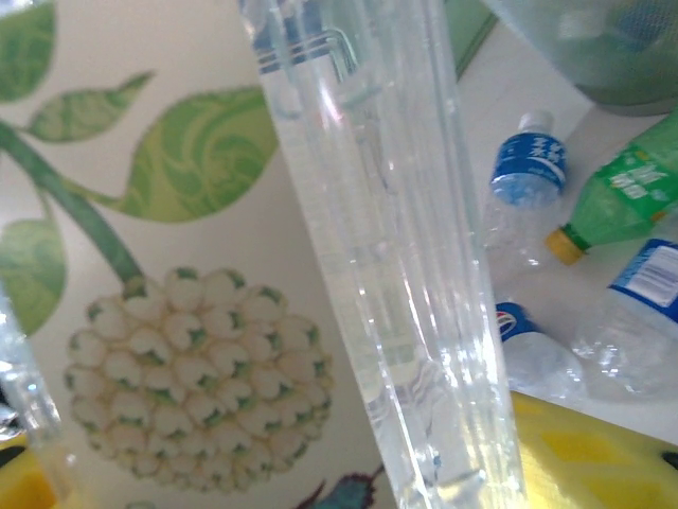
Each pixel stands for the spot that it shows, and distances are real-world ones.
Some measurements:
* **pixel (553,456) to pixel (540,380) straight line:** 26.3 cm.
* **viewer distance to pixel (583,278):** 34.4 cm.
* **which farther pixel (557,21) or pixel (96,294):** Pixel (557,21).
* **pixel (540,380) distance from lens:** 29.3 cm.
* **depth of pixel (553,456):** 6.2 cm.
* **distance from camera to pixel (666,390):** 26.5 cm.
* **sensor-to-pixel (189,193) distance:** 4.6 cm.
* **Distance (pixel (583,278), pixel (666,390)):** 10.4 cm.
